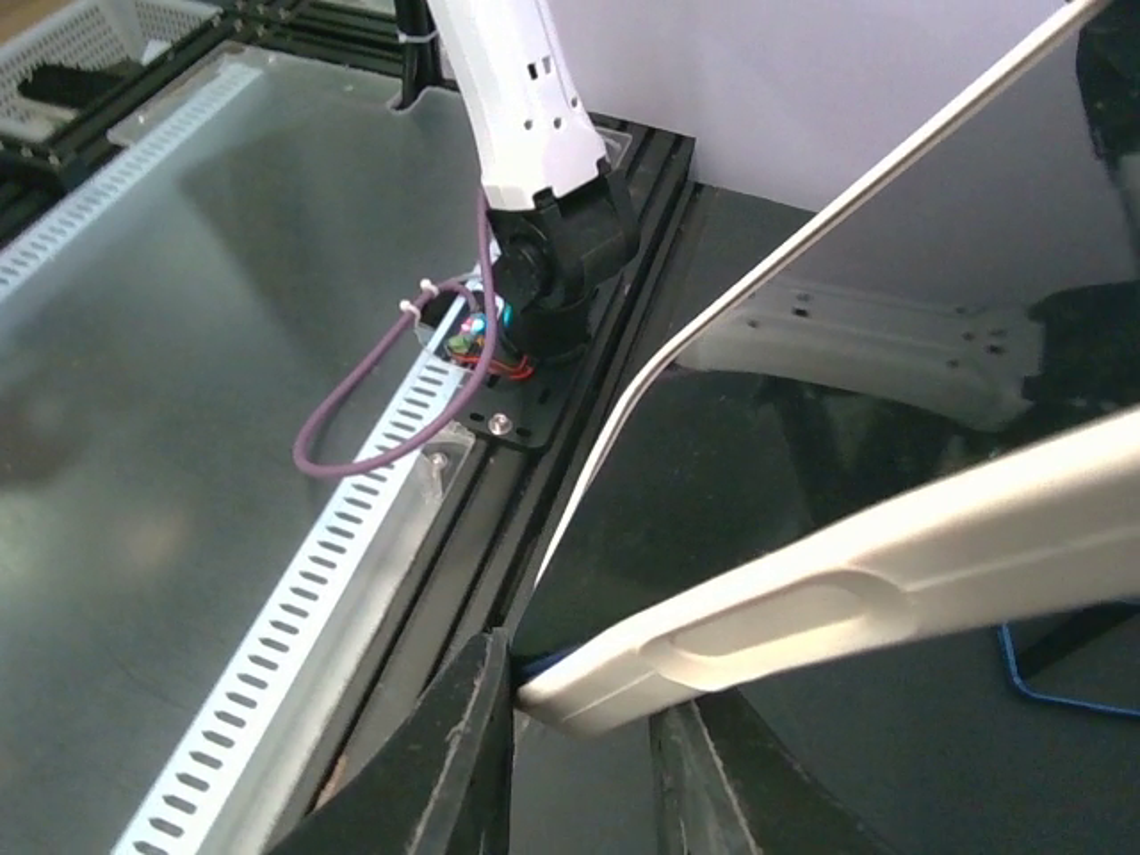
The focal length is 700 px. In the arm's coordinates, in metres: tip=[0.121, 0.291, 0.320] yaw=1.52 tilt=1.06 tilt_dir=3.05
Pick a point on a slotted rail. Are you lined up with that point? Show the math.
Slotted rail: at (303, 606)
Where the gripper would land, going straight down: (528, 846)
Error right in the image ~ -0.141 m
Error up in the image ~ 0.124 m
Image right, in the arm's axes = (cos(yaw), sin(yaw)) = (cos(1.52), sin(1.52)) = (0.051, 0.999)
Image up, in the arm's axes = (-sin(yaw), cos(yaw)) = (-0.999, 0.051)
Move = error right * image right + error up * image up = -0.141 * (0.051, 0.999) + 0.124 * (-0.999, 0.051) = (-0.131, -0.135) m
New position = tip + move = (0.121, 0.291) + (-0.131, -0.135) = (-0.010, 0.156) m
Length of the move = sqrt((-0.131)**2 + (-0.135)**2) = 0.188 m
Lined up (within 0.02 m)? 0.188 >= 0.02, so no
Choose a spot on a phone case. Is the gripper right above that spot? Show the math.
Phone case: at (838, 570)
Where the gripper would land, going straight down: (528, 846)
Error right in the image ~ 0.012 m
Error up in the image ~ -0.007 m (measured parallel to the ground, though from here the point appears above the landing spot)
Image right, in the arm's axes = (cos(yaw), sin(yaw)) = (cos(1.52), sin(1.52)) = (0.051, 0.999)
Image up, in the arm's axes = (-sin(yaw), cos(yaw)) = (-0.999, 0.051)
Move = error right * image right + error up * image up = 0.012 * (0.051, 0.999) + (-0.007) * (-0.999, 0.051) = (0.008, 0.012) m
New position = tip + move = (0.121, 0.291) + (0.008, 0.012) = (0.129, 0.303) m
Length of the move = sqrt(0.008**2 + 0.012**2) = 0.014 m
Lined up (within 0.02 m)? 0.014 < 0.02, so yes
